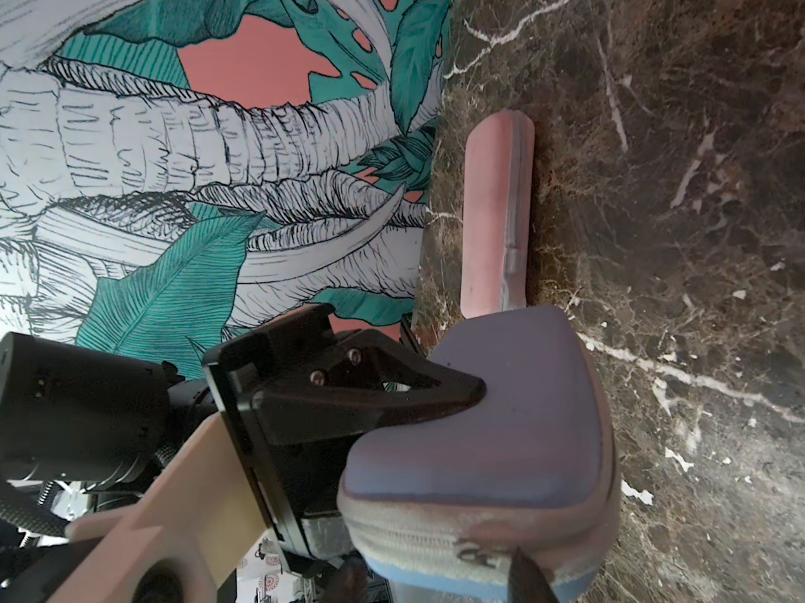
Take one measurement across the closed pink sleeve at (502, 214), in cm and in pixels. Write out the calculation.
Physical span: about 6.3 cm
Edges: (463, 212), (530, 216)
Span in pixels = sqrt((530 - 463)^2 + (216 - 212)^2) = 67 px
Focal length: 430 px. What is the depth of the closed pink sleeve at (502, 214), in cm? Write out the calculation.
Distance from the camera = focal length * physical span / span in pixels = 430 * 6.3 / 67 = 40.4 cm
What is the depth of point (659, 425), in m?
0.263
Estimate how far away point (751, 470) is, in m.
0.213
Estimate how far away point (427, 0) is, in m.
0.561
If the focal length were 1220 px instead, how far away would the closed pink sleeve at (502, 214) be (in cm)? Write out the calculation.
Distance from the camera = focal length * physical span / span in pixels = 1220 * 6.3 / 67 = 114.7 cm
